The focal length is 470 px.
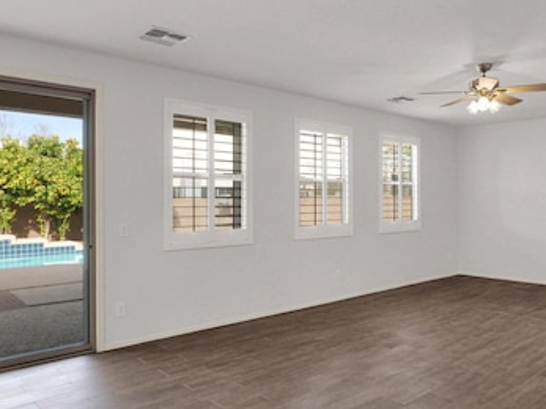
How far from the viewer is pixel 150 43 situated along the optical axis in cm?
401

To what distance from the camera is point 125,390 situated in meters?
3.43

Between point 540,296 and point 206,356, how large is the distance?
480 cm

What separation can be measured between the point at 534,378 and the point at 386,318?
1.99 m

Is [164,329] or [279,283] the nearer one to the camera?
[164,329]

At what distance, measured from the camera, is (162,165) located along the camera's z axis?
471 centimetres

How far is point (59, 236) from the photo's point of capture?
8.24 meters

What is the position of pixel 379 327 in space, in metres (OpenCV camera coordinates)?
(1.14, 1.31, 4.91)

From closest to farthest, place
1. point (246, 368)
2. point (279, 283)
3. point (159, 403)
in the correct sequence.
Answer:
point (159, 403) < point (246, 368) < point (279, 283)

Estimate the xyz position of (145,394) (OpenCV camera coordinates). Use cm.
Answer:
(-87, 132, 336)

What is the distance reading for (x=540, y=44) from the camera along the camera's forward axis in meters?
3.72

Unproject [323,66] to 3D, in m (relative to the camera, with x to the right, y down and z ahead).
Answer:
(0.50, -1.34, 4.58)

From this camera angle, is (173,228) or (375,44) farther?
(173,228)

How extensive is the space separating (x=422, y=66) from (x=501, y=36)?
96 cm

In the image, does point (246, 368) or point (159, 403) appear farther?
point (246, 368)

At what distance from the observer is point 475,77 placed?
187 inches

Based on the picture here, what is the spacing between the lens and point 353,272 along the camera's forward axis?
648 cm

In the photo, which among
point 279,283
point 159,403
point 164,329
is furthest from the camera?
point 279,283

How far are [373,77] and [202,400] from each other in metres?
3.53

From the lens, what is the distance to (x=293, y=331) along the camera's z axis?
4.87m

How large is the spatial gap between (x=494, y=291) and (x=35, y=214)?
7160mm

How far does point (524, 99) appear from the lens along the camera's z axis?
19.3 feet

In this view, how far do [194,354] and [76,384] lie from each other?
37.8 inches
